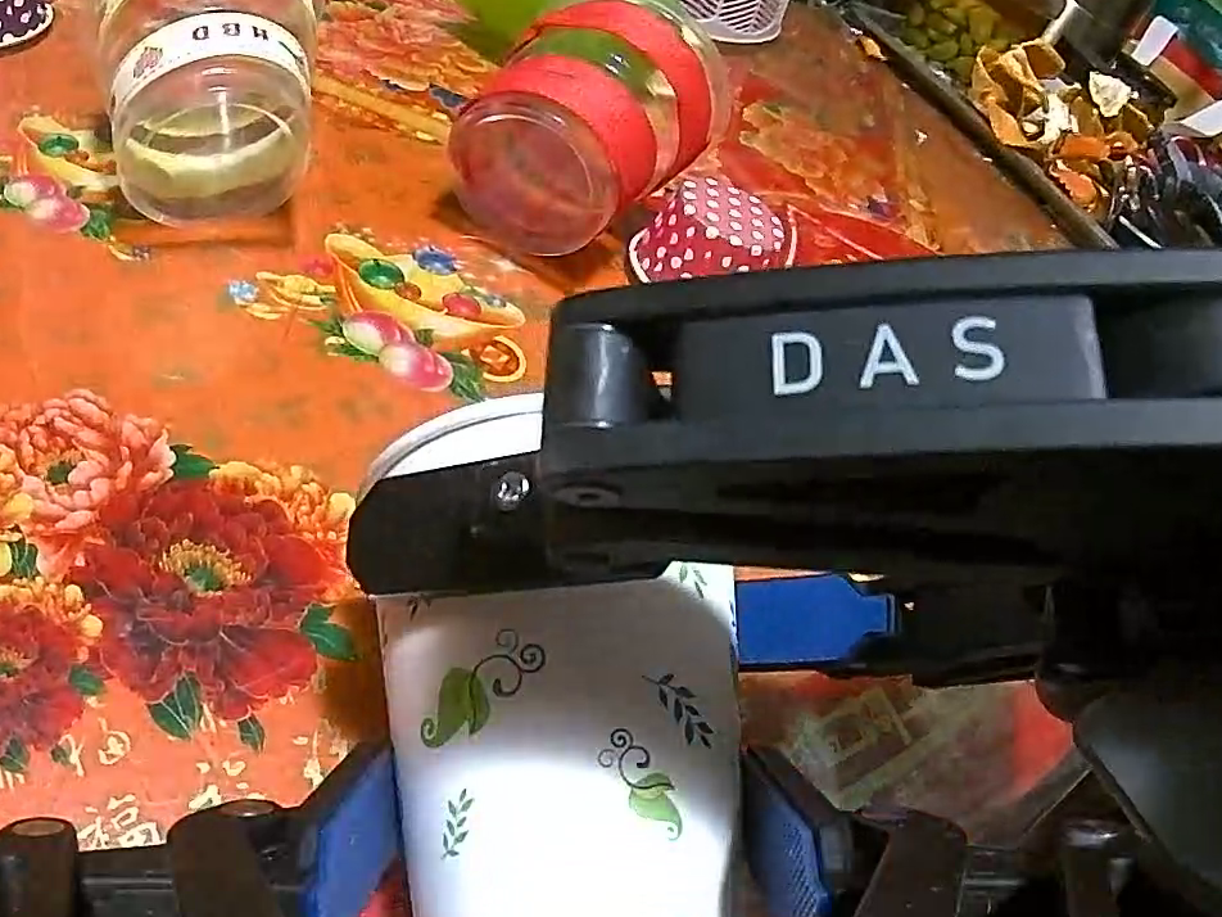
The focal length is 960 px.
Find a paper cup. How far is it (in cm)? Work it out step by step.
Position in the image: (567, 730)
Edge pixels: (400, 785), (738, 746)
Size in pixels = √((738 - 400)² + (785 - 746)²) = 340 px
Real size ≈ 4.9 cm
Distance from the camera = focal length · real size / size in pixels = 960 · 4.9 / 340 = 13.8 cm
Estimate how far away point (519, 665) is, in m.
0.129
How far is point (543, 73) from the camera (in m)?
0.242
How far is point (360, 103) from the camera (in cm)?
30.6
